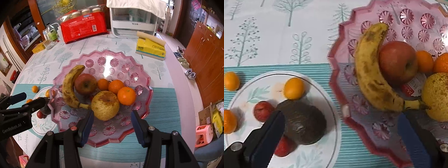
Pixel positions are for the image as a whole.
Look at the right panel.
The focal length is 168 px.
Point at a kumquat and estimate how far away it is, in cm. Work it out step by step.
Pixel: (293, 88)
Edges: (283, 87), (305, 90)
Span in the image = √((305 - 283)² + (90 - 87)²) = 22 px
True span ≈ 3.4 cm
Depth = focal length · true span / span in the image = 168 · 3.4 / 22 = 26.0 cm
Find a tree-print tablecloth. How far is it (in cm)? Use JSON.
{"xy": [275, 14], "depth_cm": 34.0}
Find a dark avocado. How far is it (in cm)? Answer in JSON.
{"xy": [303, 122], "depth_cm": 19.3}
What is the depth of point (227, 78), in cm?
24.2
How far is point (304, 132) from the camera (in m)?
0.190
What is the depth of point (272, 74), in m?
0.276
